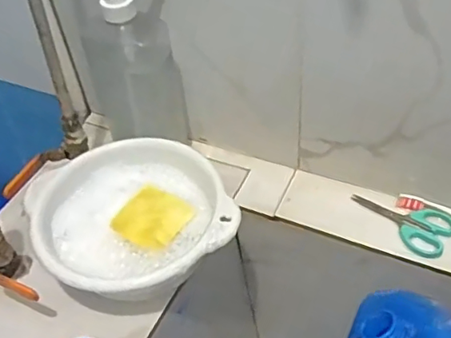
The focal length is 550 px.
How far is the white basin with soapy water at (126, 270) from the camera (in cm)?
62.0
